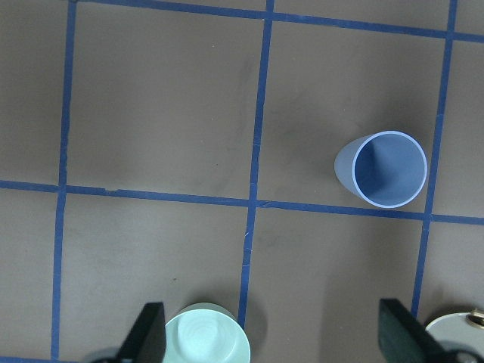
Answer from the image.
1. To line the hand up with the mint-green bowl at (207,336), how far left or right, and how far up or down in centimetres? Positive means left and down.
+6.1, +18.2
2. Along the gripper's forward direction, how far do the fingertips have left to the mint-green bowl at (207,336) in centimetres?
29.0
